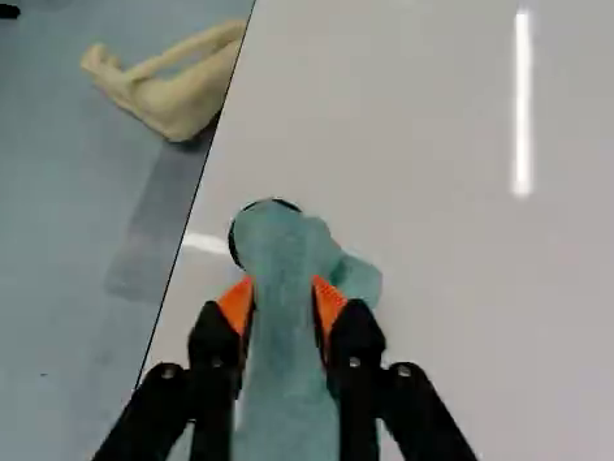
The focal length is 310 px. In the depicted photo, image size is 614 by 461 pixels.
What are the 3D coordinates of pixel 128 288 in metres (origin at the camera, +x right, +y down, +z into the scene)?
(-0.652, 0.211, 1.073)

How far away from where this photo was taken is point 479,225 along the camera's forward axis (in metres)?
0.32

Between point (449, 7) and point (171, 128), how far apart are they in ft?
3.25

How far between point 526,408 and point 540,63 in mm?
385

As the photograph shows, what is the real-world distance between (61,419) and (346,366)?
4.211 ft

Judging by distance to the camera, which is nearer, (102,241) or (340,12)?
(340,12)

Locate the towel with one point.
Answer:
(285, 367)

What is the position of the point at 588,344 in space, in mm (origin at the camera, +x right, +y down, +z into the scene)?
(244, 99, 285)

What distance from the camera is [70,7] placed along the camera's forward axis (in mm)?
1600

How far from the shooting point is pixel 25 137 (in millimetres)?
1308

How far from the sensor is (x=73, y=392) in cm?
96.0

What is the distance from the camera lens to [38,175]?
4.065ft

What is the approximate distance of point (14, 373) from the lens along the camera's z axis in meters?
0.98

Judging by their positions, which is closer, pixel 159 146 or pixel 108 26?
pixel 159 146

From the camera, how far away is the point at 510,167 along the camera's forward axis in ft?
1.14

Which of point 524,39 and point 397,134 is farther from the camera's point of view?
point 524,39

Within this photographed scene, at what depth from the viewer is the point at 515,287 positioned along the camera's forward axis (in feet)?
0.99

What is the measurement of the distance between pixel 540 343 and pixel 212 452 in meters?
0.30
